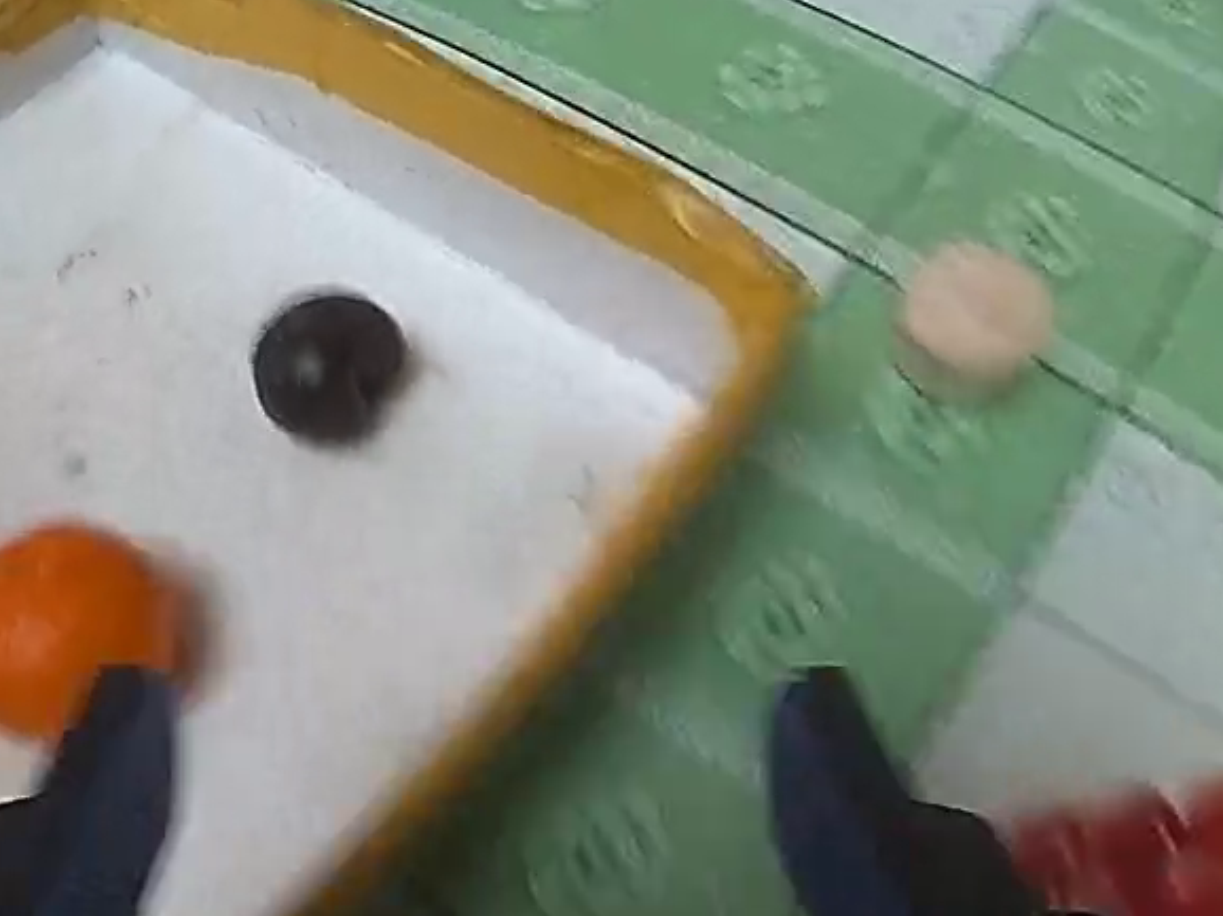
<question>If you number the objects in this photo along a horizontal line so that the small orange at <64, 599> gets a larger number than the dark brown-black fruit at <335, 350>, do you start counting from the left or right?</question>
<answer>Right.</answer>
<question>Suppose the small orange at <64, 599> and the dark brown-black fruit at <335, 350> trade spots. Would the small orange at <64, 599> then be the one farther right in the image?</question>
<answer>Yes.</answer>
